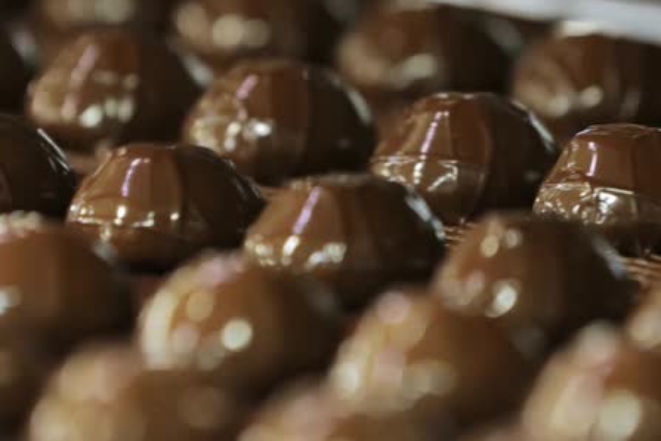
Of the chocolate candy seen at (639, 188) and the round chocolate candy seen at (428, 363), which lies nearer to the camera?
The round chocolate candy.
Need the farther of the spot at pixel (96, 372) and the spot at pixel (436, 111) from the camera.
The spot at pixel (436, 111).
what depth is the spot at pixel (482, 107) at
44.0 cm.
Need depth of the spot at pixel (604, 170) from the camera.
41.7 cm.
